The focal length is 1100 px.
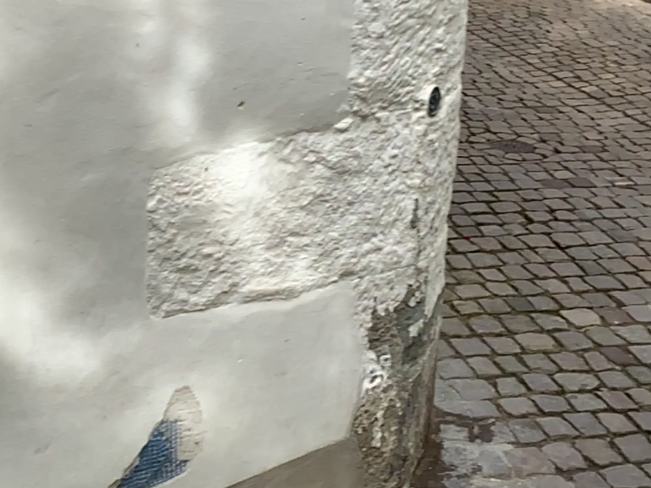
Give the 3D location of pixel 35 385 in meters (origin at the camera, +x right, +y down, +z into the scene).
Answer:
(-0.46, 0.22, 1.72)

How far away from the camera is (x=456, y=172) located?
4170 millimetres

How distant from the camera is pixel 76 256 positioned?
1.70 meters

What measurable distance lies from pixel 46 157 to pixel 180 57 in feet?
0.86

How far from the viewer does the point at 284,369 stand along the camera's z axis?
6.76 ft

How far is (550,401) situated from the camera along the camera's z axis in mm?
2812

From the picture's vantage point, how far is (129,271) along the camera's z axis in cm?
177

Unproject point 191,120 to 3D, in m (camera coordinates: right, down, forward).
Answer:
(-0.21, -0.20, 1.75)

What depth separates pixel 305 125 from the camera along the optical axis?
74.8 inches

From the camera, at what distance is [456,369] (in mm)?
2925

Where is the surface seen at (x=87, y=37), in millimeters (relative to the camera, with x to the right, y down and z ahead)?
(-348, -302, 1584)

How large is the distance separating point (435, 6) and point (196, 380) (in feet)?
2.63

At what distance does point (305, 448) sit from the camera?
216cm

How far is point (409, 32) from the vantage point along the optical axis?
1.98 metres

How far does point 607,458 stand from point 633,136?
2.61 m
